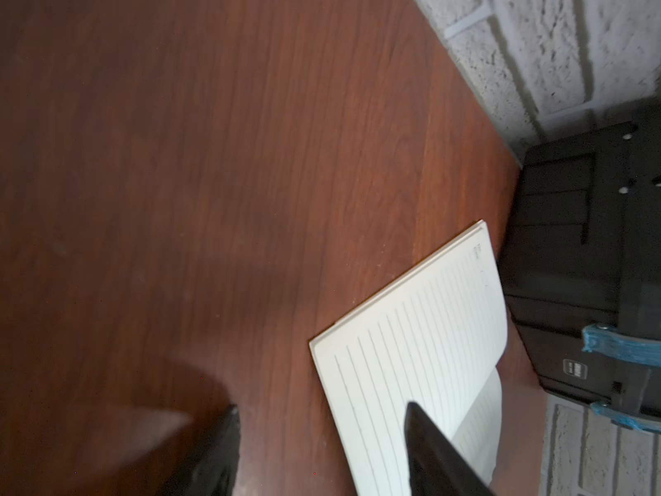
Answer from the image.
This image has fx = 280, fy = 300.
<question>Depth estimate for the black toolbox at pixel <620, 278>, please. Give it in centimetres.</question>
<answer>Roughly 21.9 cm.</answer>
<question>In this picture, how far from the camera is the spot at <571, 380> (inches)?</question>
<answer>Approximately 15.2 in.</answer>
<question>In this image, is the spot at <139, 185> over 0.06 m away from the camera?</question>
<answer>Yes.</answer>
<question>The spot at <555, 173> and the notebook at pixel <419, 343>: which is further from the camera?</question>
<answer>The spot at <555, 173>, I'd say.</answer>
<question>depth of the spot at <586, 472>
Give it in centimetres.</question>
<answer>Maybe 54.9 cm.</answer>
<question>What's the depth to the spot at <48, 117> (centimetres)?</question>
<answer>The spot at <48, 117> sits about 6.6 cm away.</answer>
